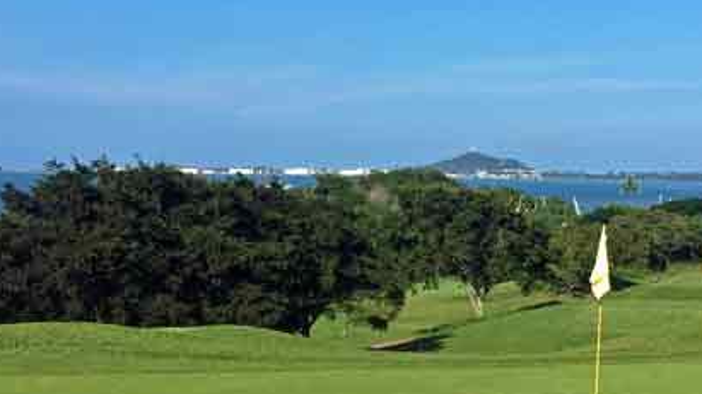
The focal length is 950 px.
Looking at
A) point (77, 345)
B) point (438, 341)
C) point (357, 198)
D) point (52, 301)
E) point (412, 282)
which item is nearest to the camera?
point (77, 345)

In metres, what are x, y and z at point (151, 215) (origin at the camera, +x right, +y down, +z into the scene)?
(-6.81, 0.65, 32.88)

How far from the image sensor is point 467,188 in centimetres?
6562

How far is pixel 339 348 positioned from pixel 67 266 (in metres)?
12.4

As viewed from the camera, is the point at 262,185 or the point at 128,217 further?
the point at 262,185

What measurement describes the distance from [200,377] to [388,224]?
153 ft

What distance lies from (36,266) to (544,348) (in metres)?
17.0

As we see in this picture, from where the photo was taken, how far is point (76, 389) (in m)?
13.2

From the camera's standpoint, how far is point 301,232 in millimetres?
37290

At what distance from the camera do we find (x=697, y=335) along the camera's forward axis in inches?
1035

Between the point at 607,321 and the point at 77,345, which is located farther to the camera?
the point at 607,321

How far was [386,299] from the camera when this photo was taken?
1603 inches

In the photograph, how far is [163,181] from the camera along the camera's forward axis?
34886 millimetres

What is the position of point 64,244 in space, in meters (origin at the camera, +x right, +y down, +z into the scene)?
(-9.15, 1.54, 30.86)

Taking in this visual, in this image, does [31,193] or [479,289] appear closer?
[31,193]

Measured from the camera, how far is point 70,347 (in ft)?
58.5

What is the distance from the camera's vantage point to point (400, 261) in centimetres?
4841

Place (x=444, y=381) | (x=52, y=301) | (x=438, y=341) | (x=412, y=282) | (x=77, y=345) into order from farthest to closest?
(x=412, y=282) > (x=438, y=341) > (x=52, y=301) > (x=77, y=345) > (x=444, y=381)

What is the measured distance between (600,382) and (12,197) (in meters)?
26.0

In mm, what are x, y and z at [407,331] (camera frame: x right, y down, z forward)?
(3371, 8036, 56351)

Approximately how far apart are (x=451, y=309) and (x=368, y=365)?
5802 centimetres

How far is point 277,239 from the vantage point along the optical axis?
119 feet

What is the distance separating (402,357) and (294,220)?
19.6 meters
